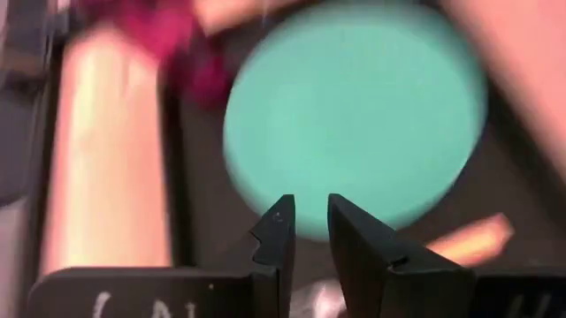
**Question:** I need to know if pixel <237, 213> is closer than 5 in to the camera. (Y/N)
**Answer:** N.

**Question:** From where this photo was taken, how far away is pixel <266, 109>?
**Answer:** 304 mm.

